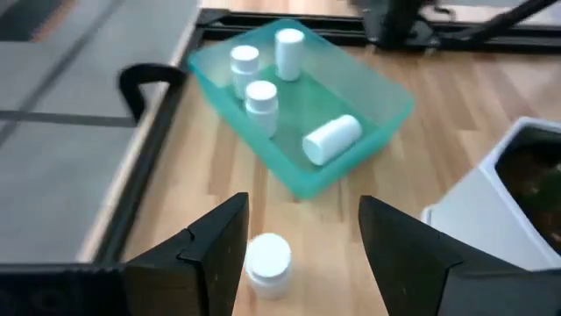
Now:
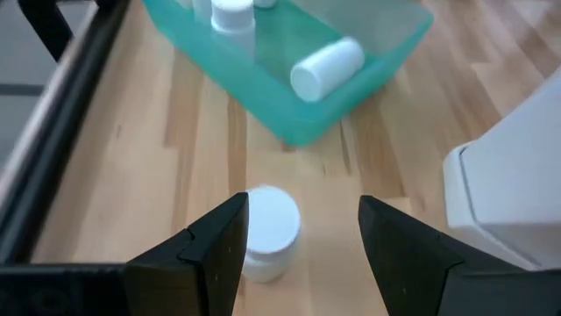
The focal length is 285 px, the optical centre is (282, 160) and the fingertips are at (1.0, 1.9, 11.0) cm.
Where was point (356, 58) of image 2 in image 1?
[354, 131]
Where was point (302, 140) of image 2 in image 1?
[308, 195]
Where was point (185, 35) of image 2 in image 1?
[227, 111]
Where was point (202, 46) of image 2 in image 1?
[238, 118]
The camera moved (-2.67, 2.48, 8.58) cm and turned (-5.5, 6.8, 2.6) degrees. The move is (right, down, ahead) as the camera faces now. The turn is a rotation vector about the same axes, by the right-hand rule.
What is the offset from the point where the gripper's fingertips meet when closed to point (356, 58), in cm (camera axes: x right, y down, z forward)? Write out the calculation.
Same point in image 1: (354, 131)
Lens distortion: small
Corrected for the turn = (354, 131) rotated by (5.5, -6.8, -2.6) degrees = (318, 101)
Shift in y = 101 - 58 = 43 px
Pixels from centre = 101 - 160 = -59 px
Depth = (focal length * move down - pixels from centre * move ahead) / shift = (285 * 2.48 - (-59) * 8.58) / 43 = (706.8 - (-506.22)) / 43 = 1213.02 / 43 = 28.2 cm
Right of the camera = (x - centre x) * depth / focal length = (356 - 282) * 28.2 / 285 = 7.3 cm
Down from the camera = (y - centre y) * depth / focal length = (58 - 160) * 28.2 / 285 = -10.1 cm
Offset = (right, down, depth) - fingertips = (7.3, -10.1, 28.2) - (1.0, 1.9, 11.0) = (6.3, -12.0, 17.2) cm
Would closing now pinch that exact spot? no
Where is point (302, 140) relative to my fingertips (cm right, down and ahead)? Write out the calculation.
Same point in image 1: (308, 195)
Lens distortion: small
Corrected for the turn = (308, 195) rotated by (5.5, -6.8, -2.6) degrees = (275, 167)
Shift in x = 275 - 302 = -27 px
Pixels from centre = 275 - 282 = -7 px
Depth = (focal length * move right - pixels from centre * move ahead) / shift = (285 * (-2.67) - (-7) * 8.58) / (-27) = (-760.95 - (-60.06)) / (-27) = -700.89 / (-27) = 26.0 cm
Right of the camera = (x - centre x) * depth / focal length = (302 - 282) * 26.0 / 285 = 1.8 cm
Down from the camera = (y - centre y) * depth / focal length = (140 - 160) * 26.0 / 285 = -1.8 cm
Offset = (right, down, depth) - fingertips = (1.8, -1.8, 26.0) - (1.0, 1.9, 11.0) = (0.8, -3.7, 15.0) cm
Would closing now pinch that exact spot? no
